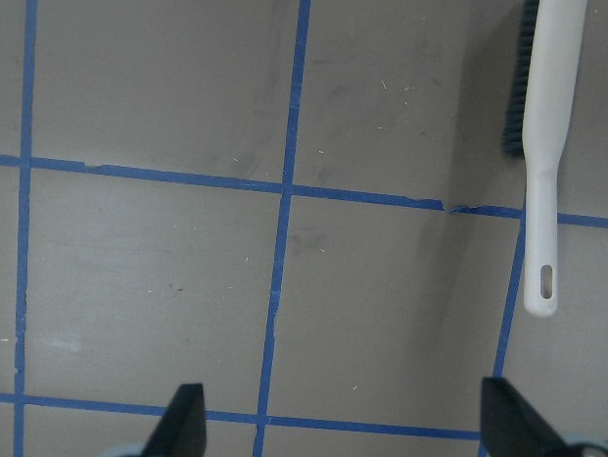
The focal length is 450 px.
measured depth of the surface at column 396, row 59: 41.9 cm
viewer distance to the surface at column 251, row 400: 46.6 cm
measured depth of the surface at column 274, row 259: 44.4 cm
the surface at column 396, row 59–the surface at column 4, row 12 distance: 35.4 cm
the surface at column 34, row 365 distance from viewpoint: 45.2 cm
